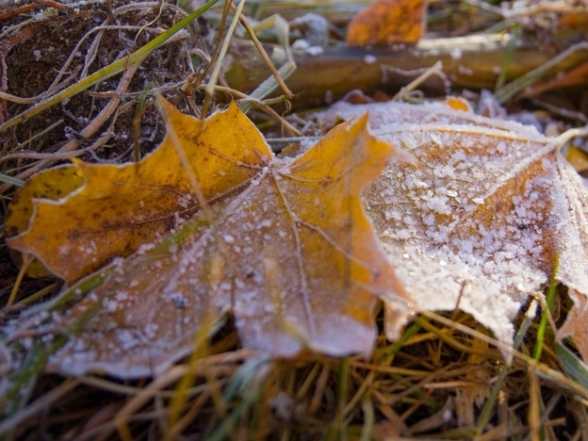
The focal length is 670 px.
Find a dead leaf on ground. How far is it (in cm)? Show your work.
Location: (228, 248)
Endpoints: (13, 245), (367, 220)
Apparent size = √((367 - 13)² + (245 - 220)²) = 355 px
Real size ≈ 9.0 cm
Distance = focal length · real size / apparent size = 670 · 9.0 / 355 = 17.0 cm
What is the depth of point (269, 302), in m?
0.164
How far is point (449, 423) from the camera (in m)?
0.173
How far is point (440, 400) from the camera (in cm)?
17.7
